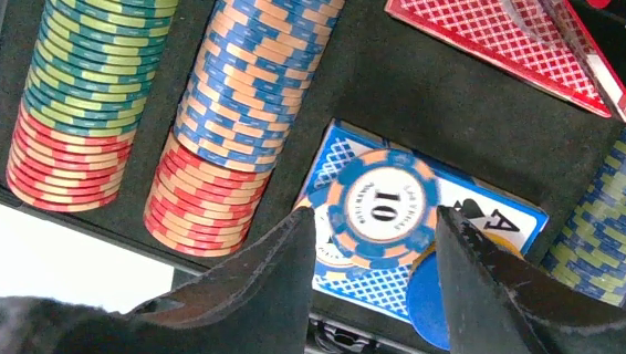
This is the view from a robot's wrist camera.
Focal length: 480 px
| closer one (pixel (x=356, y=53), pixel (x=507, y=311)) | Pixel (x=507, y=311) |
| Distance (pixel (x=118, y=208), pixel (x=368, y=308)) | 10.6cm |
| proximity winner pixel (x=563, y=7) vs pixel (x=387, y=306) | Pixel (x=563, y=7) |
